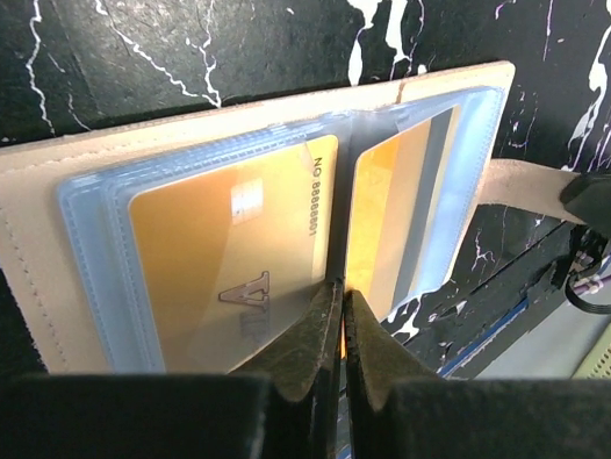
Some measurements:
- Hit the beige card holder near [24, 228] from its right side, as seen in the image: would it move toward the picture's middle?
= no
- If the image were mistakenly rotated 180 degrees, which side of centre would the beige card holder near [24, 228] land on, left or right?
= right
